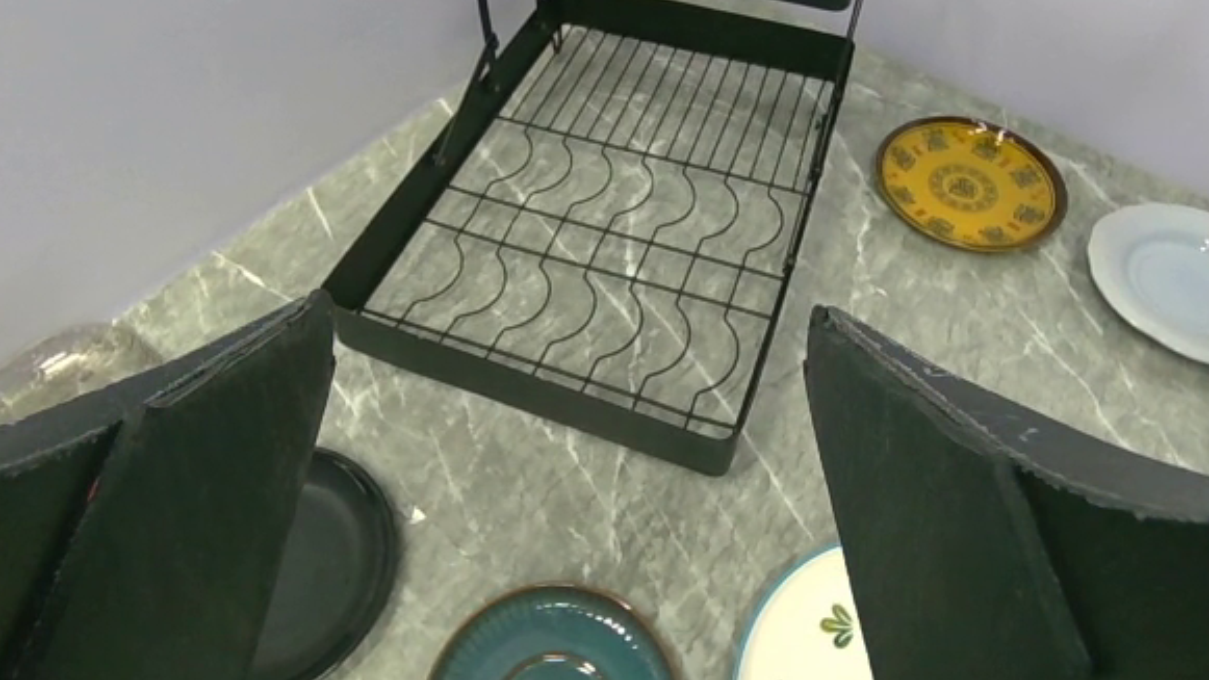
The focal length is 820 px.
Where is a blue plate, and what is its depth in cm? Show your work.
Location: (554, 649)
Endpoints: (444, 650), (660, 650)
Size in pixels = 660 - 444 = 216 px
True size ≈ 11.9 cm
Depth = focal length · true size / size in pixels = 820 · 11.9 / 216 = 45.2 cm
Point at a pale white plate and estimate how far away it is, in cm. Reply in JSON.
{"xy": [1182, 271], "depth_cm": 61.0}
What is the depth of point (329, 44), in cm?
64.3
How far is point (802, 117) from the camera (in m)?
0.731
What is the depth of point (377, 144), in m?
0.727
